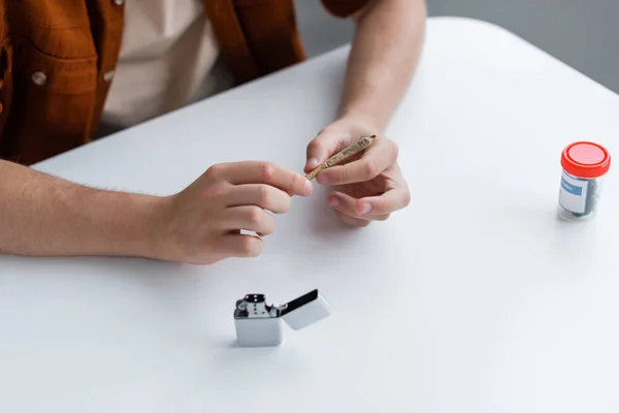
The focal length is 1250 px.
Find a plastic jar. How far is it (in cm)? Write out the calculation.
Pixel: (582, 180)
Edge pixels: (574, 220), (589, 143)
Size in the image = sqrt((589 - 574)^2 + (220 - 143)^2) = 78 px
Real size: about 6.9 cm
Depth = focal length * real size / size in the image = 1250 * 6.9 / 78 = 110.6 cm
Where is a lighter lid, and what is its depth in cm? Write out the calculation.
Pixel: (305, 310)
Edge pixels: (283, 318), (328, 303)
Size in the image = sqrt((328 - 283)^2 + (318 - 303)^2) = 47 px
Real size: about 3.9 cm
Depth = focal length * real size / size in the image = 1250 * 3.9 / 47 = 103.7 cm
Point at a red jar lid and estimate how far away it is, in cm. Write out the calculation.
Pixel: (585, 160)
Edge pixels: (561, 158), (610, 161)
Size in the image = sqrt((610 - 561)^2 + (161 - 158)^2) = 49 px
Real size: about 4.3 cm
Depth = focal length * real size / size in the image = 1250 * 4.3 / 49 = 109.7 cm
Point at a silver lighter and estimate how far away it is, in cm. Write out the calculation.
Pixel: (270, 318)
Edge pixels: (236, 327), (328, 305)
Size in the image = sqrt((328 - 236)^2 + (327 - 305)^2) = 95 px
Real size: about 7.6 cm
Depth = focal length * real size / size in the image = 1250 * 7.6 / 95 = 100.0 cm
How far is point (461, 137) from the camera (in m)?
1.208
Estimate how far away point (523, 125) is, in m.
1.219
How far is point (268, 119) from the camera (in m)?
1.249
